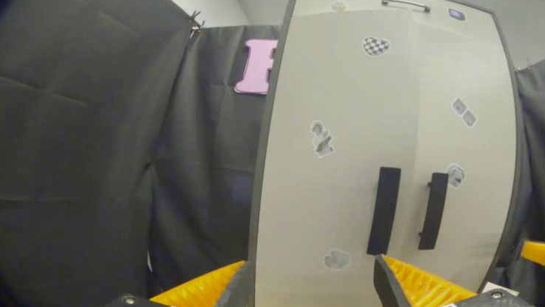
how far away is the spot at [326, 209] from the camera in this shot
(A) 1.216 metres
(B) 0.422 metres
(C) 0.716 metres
B
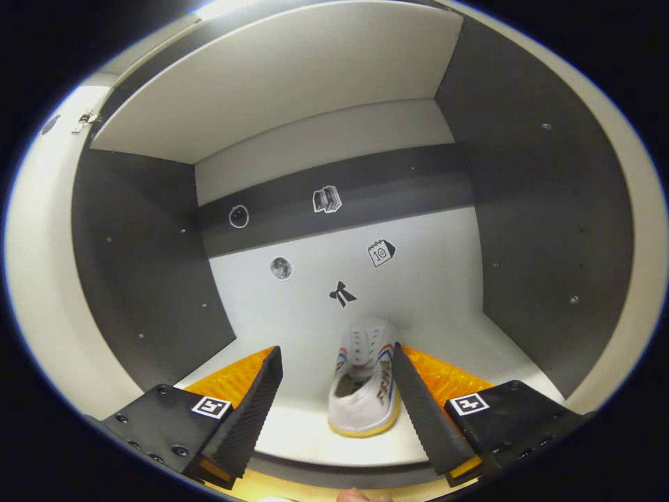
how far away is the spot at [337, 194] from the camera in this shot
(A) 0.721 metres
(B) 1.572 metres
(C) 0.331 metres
C
